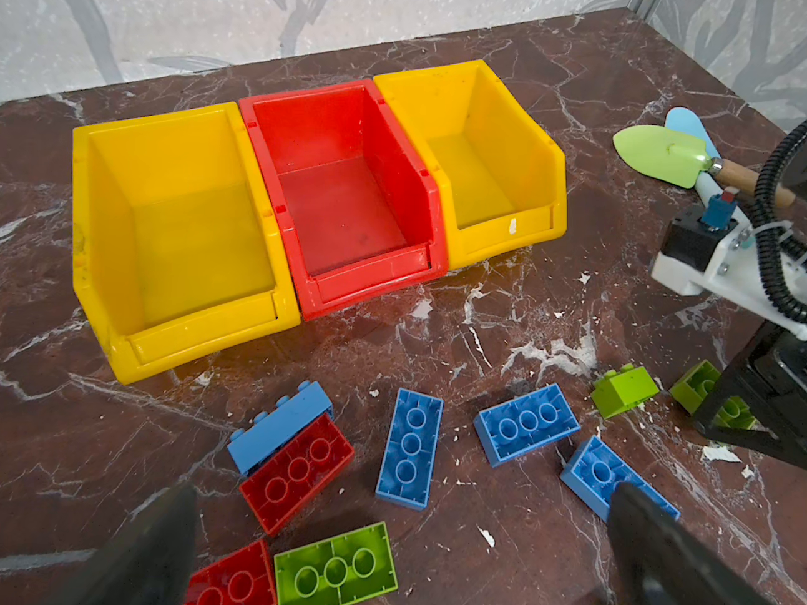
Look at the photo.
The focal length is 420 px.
I'm curious how wide the red lego seen at x=298, y=472 is.
Answer: It measures about 3.5 centimetres.
What's the depth of the green lego seen at x=336, y=572 in this frame?
Answer: The depth is 23.6 centimetres.
How far is the red lego seen at x=298, y=472 from me, looking through this camera?
Answer: I'd say 26.5 centimetres.
